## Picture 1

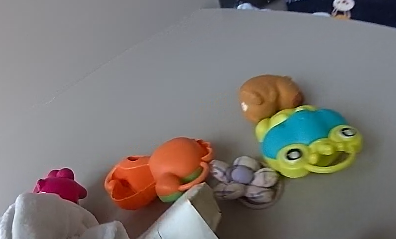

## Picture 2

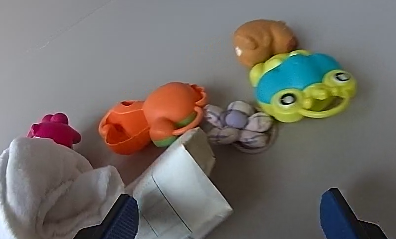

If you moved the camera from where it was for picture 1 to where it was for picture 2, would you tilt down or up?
Down.
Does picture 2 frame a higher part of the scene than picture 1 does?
No.
